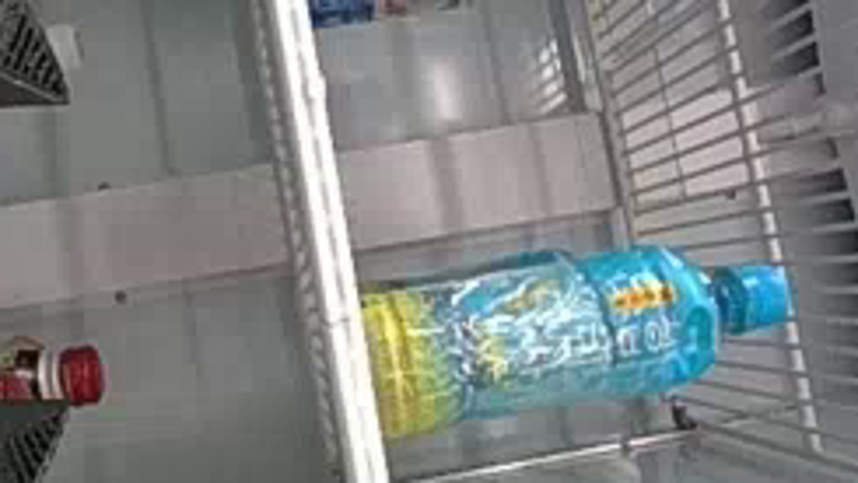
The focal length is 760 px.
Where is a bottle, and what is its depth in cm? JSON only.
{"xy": [541, 330], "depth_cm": 33.3}
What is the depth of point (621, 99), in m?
0.636
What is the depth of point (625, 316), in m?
0.334
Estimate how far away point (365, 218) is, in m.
0.634
